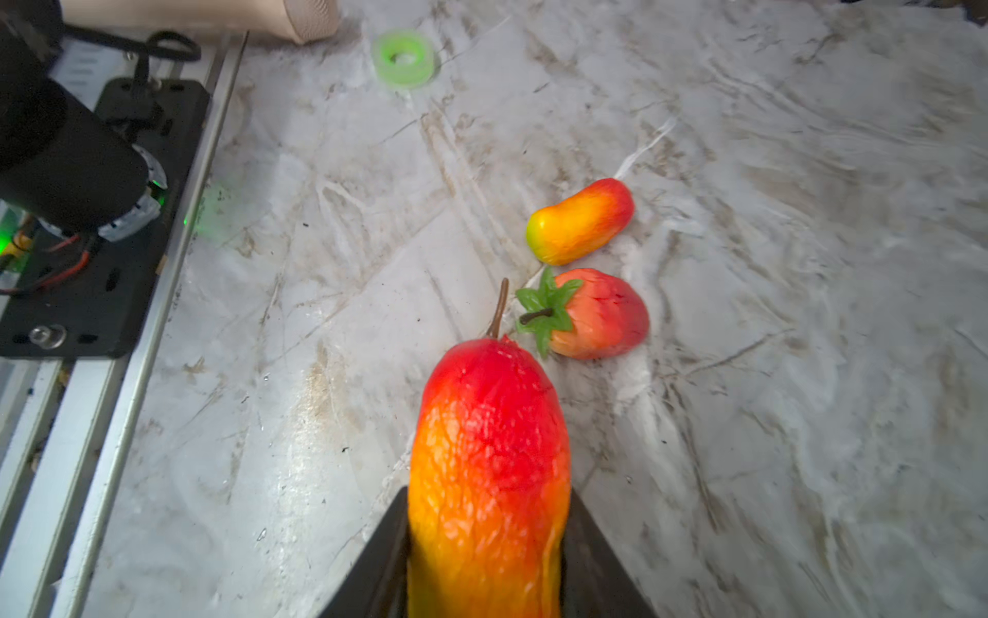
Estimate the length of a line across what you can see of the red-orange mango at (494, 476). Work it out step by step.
Actual size ≈ 3.8 cm
Endpoints: (409, 476), (570, 477)
Apparent size = √((570 − 409)² + (477 − 476)²) = 161 px
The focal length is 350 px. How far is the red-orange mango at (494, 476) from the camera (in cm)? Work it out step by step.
Distance = focal length × actual size / apparent size = 350 × 3.8 / 161 = 8.3 cm
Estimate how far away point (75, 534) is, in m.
0.179
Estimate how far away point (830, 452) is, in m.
0.214
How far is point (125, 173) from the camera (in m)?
0.207
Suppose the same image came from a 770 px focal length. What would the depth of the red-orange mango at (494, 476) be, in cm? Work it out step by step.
Distance = focal length × actual size / apparent size = 770 × 3.8 / 161 = 18.2 cm
